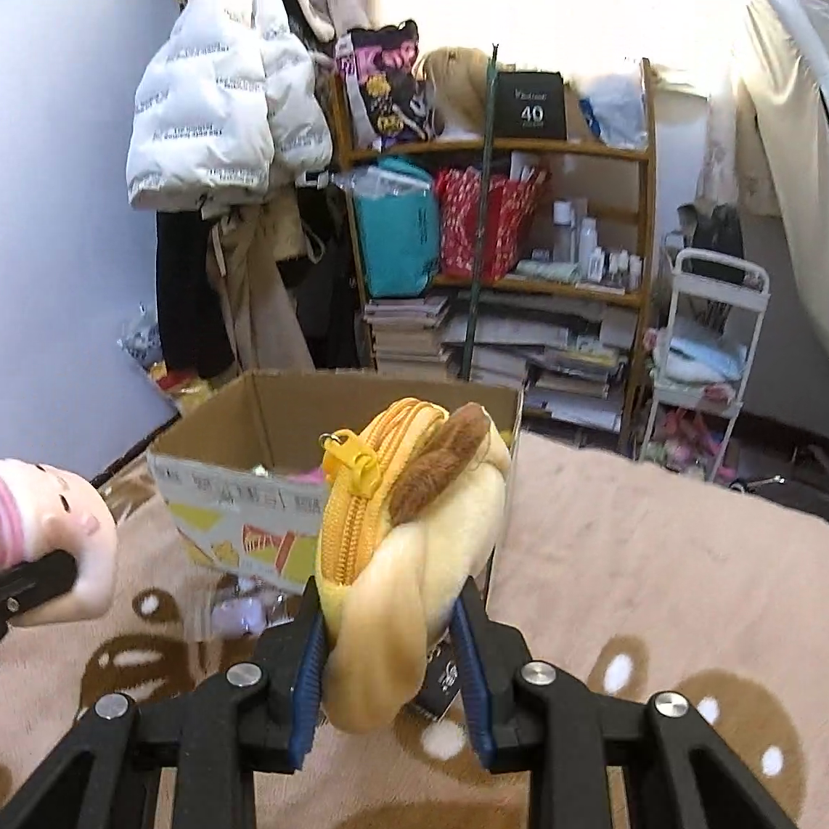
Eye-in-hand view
Towing the white cart and the yellow zip pouch plush away from the lens together, is the white cart the trailing one?
A: no B: yes
Answer: A
If this photo were flipped vertically, top to bottom, would the white cart be on the right or left side of the yellow zip pouch plush?
A: left B: right
Answer: B
First claim: the white cart is not nearer the camera than the yellow zip pouch plush. Second claim: the yellow zip pouch plush is not nearer the camera than the white cart. Which is accurate, the second claim or the first claim?
A: the first claim B: the second claim
Answer: A
Looking from the bottom of the picture upward, is the white cart seen later than the yellow zip pouch plush?
A: yes B: no
Answer: A
If this image were rotated a full 360 degrees, on which side of the white cart would the yellow zip pouch plush be, left or right?
A: right B: left
Answer: B
